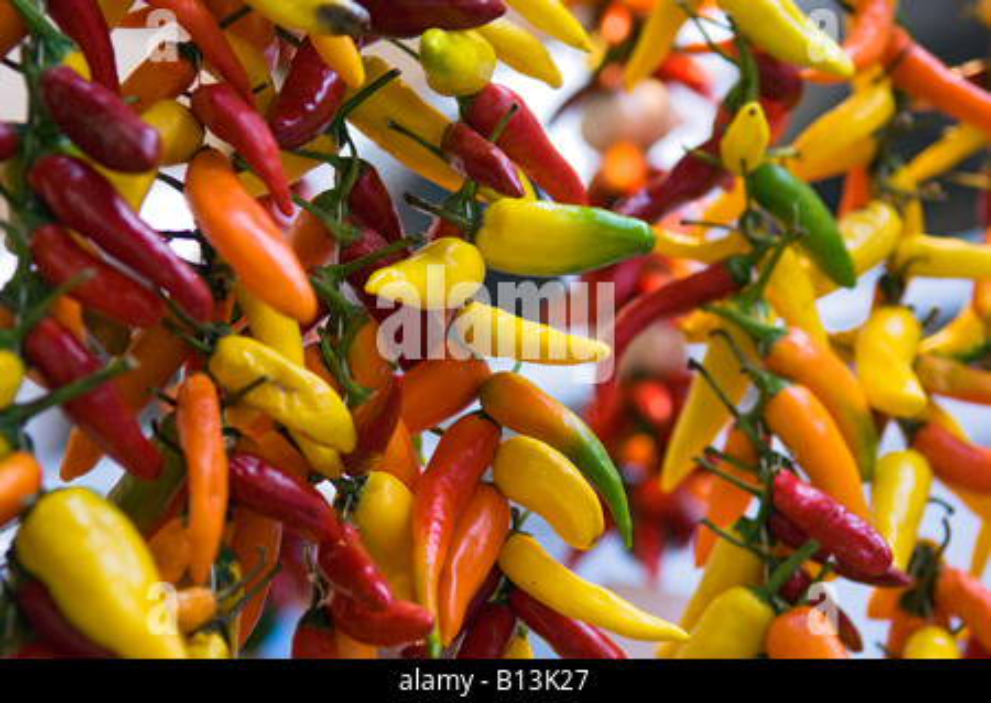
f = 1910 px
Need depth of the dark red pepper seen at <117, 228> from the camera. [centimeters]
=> Approx. 51.8 centimeters
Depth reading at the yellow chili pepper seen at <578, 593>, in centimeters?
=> Approx. 59.6 centimeters
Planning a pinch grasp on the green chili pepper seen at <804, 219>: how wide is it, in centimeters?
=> Approx. 1.6 centimeters
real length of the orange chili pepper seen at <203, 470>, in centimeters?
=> Approx. 5.6 centimeters
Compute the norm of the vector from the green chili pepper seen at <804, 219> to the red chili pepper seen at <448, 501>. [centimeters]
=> Approx. 20.1 centimeters
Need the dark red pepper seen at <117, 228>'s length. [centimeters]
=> Approx. 6.2 centimeters
